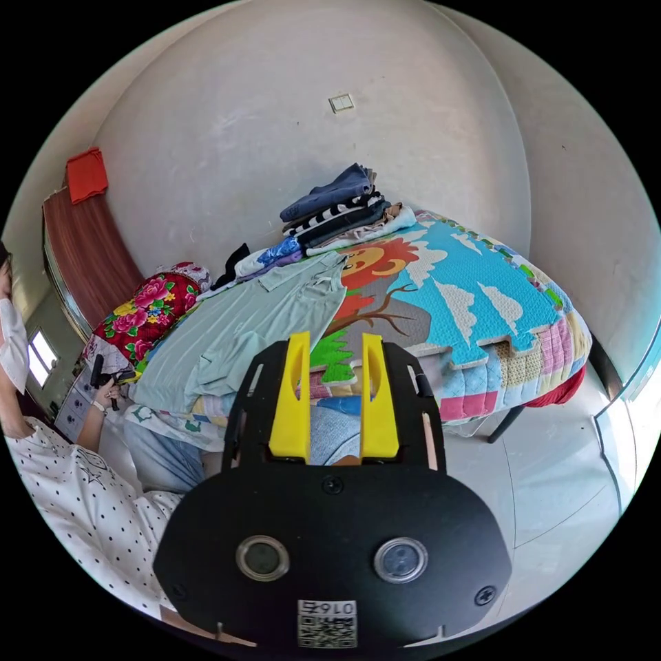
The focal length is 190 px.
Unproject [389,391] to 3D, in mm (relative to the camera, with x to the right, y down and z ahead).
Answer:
(24, 24, 78)

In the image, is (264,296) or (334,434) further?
(264,296)

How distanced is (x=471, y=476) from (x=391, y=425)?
1.020 m

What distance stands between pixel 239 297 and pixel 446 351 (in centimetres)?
90.5

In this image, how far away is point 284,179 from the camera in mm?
1051

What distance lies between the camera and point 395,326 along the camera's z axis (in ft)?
1.077

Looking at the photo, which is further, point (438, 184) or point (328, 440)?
point (438, 184)

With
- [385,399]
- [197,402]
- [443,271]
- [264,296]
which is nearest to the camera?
[385,399]

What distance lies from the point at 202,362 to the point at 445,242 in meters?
0.827

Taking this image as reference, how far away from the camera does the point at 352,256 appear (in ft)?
2.310

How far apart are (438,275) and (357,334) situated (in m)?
0.243

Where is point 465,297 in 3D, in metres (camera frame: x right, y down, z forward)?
(0.249, -0.070, 0.308)

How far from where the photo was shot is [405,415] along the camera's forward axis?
0.069 metres

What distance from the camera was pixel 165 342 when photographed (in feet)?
2.882

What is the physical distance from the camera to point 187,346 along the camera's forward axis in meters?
0.667

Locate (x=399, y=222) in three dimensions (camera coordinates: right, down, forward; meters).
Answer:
(0.308, -0.514, 0.770)

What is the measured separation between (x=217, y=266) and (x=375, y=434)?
1.893 m

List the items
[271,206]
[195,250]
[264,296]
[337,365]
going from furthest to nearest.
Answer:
[195,250] → [271,206] → [264,296] → [337,365]

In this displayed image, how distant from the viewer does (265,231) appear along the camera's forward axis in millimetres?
1304

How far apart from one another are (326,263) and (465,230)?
54.8 centimetres

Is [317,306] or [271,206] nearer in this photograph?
[317,306]

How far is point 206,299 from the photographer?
1.213m

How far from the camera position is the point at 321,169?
99.6cm
